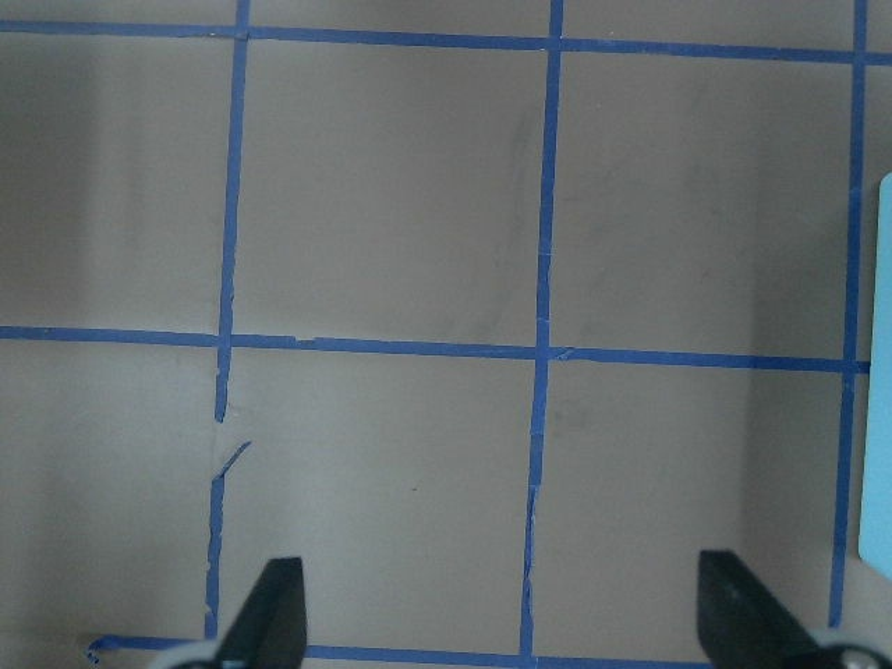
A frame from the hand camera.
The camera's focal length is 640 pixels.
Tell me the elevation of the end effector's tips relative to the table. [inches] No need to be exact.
13

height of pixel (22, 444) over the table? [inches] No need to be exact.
0

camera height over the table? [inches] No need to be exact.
20

